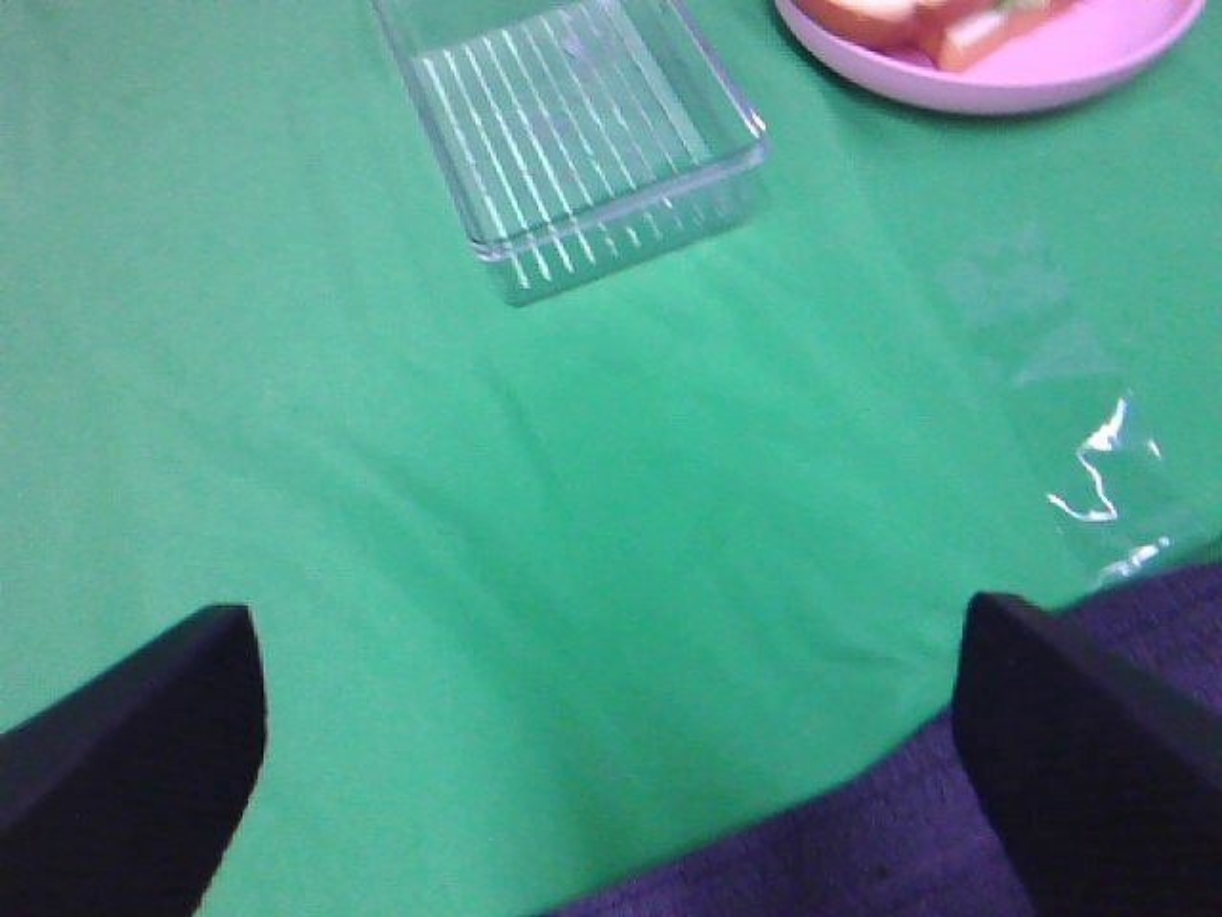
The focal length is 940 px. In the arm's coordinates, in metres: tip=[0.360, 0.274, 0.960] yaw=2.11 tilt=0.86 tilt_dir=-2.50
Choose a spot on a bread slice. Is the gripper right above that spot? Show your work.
Bread slice: at (957, 46)
Where the gripper would land: (665, 826)
Gap right in the image ≈ 0.143 m
Gap up in the image ≈ 0.335 m
Image right, in the arm's axes = (cos(yaw), sin(yaw)) = (cos(2.11), sin(2.11)) = (-0.513, 0.858)
Image up, in the arm's axes = (-sin(yaw), cos(yaw)) = (-0.858, -0.513)
Move = gap right × image right + gap up × image up = 0.143 × (-0.513, 0.858) + 0.335 × (-0.858, -0.513) = (-0.361, -0.049) m
Goal = tip + move = (0.360, 0.274) + (-0.361, -0.049) = (-0.001, 0.225) m
Distance to move = √((-0.361)² + (-0.049)²) = 0.364 m
Lined up (within 0.02 m)? 0.364 ≥ 0.02, so no
